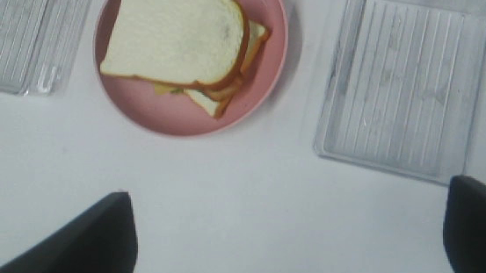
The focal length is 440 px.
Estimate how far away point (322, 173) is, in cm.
43.6
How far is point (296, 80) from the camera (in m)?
0.455
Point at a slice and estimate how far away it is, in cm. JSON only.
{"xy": [180, 34], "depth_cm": 41.8}
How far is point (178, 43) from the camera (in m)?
0.417
